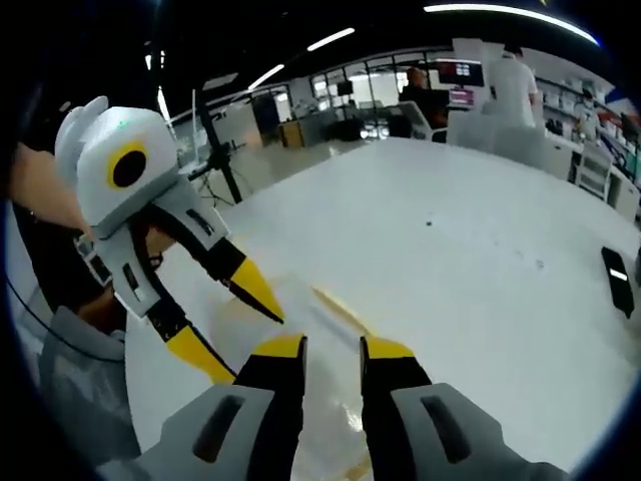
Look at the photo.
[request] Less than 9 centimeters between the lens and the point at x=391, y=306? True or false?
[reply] False
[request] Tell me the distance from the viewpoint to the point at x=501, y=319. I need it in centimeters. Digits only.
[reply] 17.0
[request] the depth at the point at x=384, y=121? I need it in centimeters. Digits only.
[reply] 443.5
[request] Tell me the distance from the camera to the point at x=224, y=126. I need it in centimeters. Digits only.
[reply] 432.6
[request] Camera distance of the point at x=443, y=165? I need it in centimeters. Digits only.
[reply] 52.9
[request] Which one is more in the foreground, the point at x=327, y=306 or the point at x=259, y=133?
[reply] point at x=327, y=306
